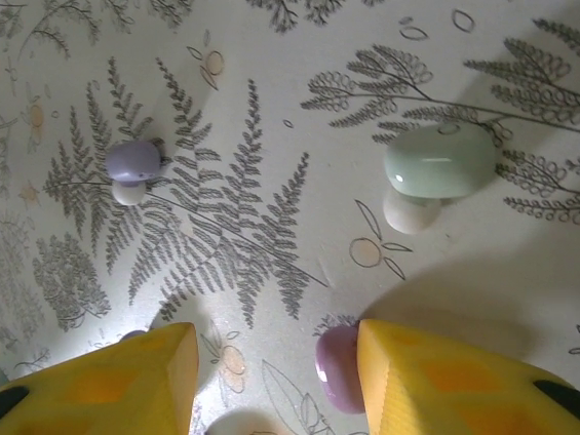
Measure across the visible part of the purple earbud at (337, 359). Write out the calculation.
True span ≈ 2.2 cm
Opposite edges: (335, 326), (341, 411)
Span in the image = sqrt((341 - 335)^2 + (411 - 326)^2) = 85 px
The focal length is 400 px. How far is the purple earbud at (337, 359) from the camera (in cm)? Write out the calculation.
Distance = focal length * true span / span in the image = 400 * 2.2 / 85 = 10.4 cm
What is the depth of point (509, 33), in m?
0.08
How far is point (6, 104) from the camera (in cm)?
22.0
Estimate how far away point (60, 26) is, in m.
0.18
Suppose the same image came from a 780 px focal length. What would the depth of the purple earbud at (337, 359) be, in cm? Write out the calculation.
Distance = focal length * true span / span in the image = 780 * 2.2 / 85 = 20.2 cm
